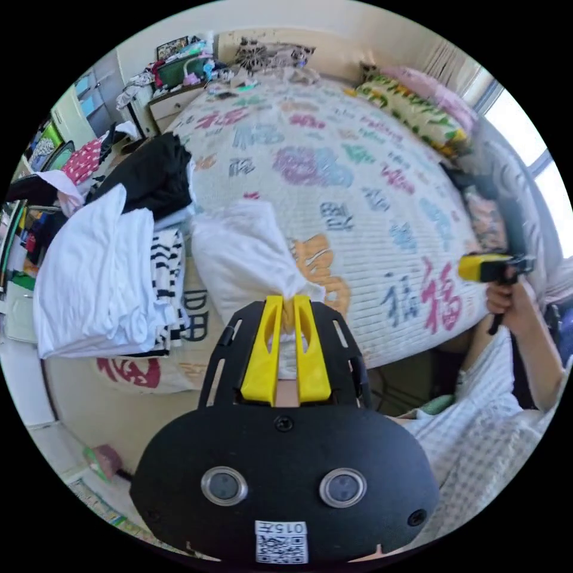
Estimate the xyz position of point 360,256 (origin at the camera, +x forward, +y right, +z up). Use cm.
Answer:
(29.8, 13.5, 6.8)

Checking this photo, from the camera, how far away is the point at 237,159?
31.5 centimetres

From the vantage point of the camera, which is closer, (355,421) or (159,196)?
(355,421)

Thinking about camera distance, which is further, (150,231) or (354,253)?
(354,253)

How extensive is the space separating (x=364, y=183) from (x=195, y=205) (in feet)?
1.28

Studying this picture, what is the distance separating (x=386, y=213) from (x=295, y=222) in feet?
0.74

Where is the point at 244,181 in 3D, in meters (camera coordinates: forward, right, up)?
(0.304, -0.097, 0.237)

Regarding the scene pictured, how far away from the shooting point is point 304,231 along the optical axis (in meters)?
0.30

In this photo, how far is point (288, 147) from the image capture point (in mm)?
343

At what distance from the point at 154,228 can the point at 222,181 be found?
17.4 cm

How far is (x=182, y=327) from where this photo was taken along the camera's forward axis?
21.3cm

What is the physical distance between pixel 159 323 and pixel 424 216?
620 millimetres

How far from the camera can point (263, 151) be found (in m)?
0.33

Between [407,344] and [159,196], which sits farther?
[407,344]

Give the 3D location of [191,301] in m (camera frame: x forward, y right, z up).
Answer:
(0.250, -0.162, -0.015)

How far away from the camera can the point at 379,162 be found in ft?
1.22

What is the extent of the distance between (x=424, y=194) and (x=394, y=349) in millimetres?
489

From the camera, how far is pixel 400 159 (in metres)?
0.40

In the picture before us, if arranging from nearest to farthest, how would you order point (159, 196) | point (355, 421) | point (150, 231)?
point (355, 421) < point (150, 231) < point (159, 196)

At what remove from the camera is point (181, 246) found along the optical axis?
0.25 meters

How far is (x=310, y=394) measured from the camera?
61 millimetres

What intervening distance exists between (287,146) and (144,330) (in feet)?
1.64

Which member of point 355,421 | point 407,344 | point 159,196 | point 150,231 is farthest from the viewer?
point 407,344
